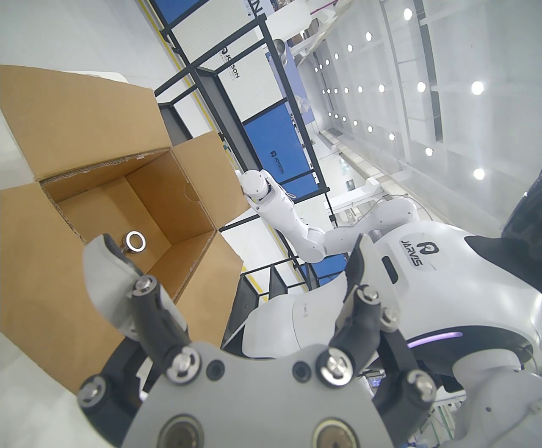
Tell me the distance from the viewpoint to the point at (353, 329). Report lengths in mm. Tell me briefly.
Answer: About 70mm.
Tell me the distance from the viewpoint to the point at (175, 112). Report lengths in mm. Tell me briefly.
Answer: About 1235mm.
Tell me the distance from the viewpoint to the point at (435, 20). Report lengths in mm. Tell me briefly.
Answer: About 3082mm.
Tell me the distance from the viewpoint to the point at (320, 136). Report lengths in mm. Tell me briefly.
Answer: About 6460mm.
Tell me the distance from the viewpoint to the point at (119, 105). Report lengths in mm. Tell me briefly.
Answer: About 314mm.
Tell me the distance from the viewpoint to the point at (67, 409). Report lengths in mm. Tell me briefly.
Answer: About 254mm.
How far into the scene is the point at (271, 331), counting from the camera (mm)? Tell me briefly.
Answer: It's about 554mm away.
